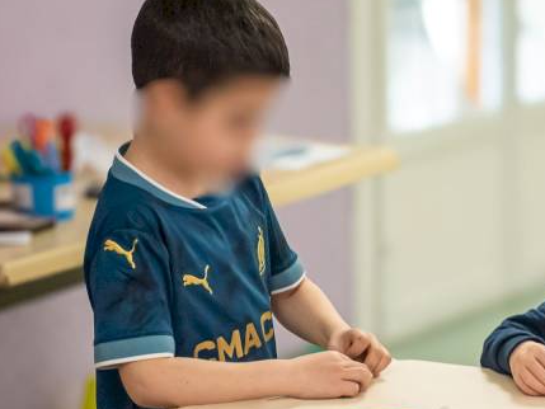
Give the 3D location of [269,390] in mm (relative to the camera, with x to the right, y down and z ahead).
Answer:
(-3, 199, 1857)

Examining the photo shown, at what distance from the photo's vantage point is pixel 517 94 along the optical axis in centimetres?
468

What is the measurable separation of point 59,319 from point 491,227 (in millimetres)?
1520

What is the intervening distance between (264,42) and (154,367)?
365 millimetres

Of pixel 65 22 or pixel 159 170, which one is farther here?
pixel 65 22

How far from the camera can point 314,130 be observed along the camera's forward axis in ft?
13.2

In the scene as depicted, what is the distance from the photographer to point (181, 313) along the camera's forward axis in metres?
1.92

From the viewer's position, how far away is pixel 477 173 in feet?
14.9

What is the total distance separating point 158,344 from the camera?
183 centimetres

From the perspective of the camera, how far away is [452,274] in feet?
14.7

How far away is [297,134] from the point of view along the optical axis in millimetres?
3962

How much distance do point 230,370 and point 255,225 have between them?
23 centimetres

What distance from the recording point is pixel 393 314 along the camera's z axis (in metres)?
4.29

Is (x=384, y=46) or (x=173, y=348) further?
(x=384, y=46)

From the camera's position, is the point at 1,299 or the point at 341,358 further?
the point at 1,299

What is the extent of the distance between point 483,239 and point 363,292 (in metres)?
0.50

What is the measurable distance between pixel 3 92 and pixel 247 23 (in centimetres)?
154

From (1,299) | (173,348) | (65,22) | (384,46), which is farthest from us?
(384,46)

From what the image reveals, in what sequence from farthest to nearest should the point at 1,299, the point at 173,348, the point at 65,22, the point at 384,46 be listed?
the point at 384,46 > the point at 65,22 > the point at 1,299 > the point at 173,348

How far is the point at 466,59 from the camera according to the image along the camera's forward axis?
457 centimetres

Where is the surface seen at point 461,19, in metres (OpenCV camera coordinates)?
(0.49, -0.48, 4.52)

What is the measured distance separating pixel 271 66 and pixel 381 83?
92.3 inches

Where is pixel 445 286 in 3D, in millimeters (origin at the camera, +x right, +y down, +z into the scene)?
(443, 210, 4454)
